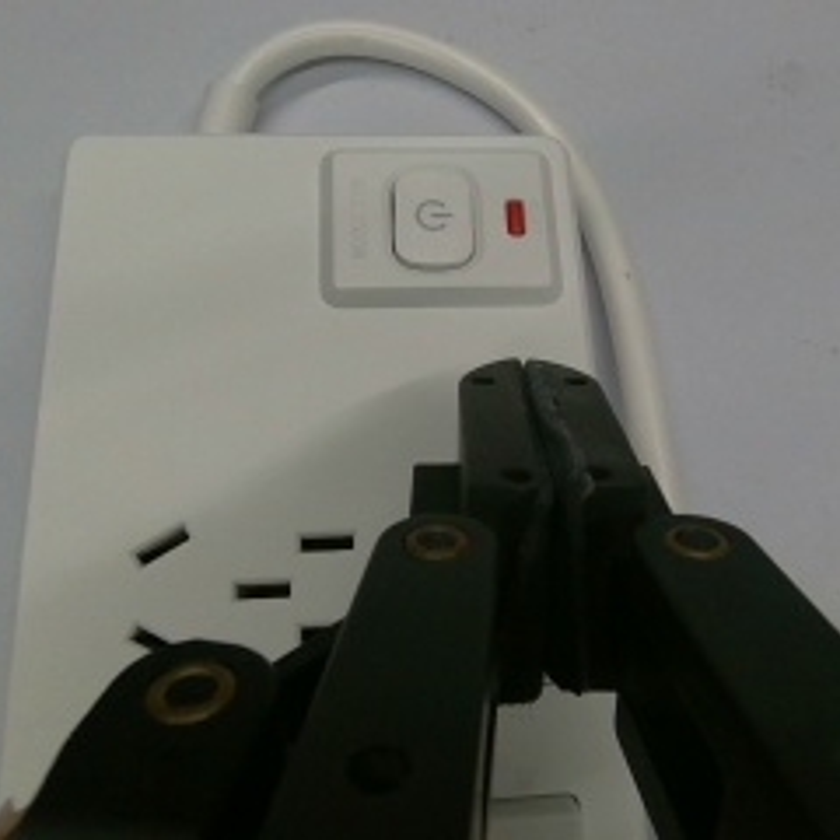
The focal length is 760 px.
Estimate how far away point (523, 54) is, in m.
0.167
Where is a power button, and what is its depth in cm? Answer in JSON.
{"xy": [432, 222], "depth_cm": 12.3}
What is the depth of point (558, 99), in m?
0.164
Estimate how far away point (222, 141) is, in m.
0.128
